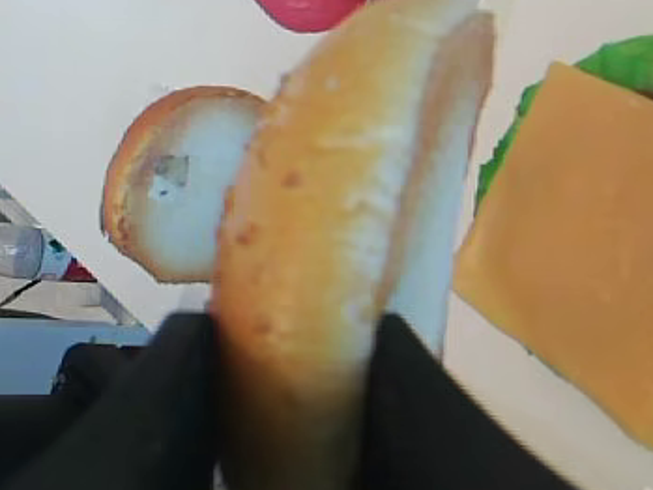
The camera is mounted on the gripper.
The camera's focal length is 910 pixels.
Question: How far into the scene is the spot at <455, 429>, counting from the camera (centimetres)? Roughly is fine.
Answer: 9 centimetres

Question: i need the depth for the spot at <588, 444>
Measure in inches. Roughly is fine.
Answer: 13 inches

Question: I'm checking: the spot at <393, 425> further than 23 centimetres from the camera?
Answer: no

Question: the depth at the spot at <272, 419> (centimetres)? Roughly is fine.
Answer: 11 centimetres

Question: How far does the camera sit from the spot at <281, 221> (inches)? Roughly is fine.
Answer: 4 inches

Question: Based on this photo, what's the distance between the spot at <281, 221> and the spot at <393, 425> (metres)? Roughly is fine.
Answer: 0.03 metres

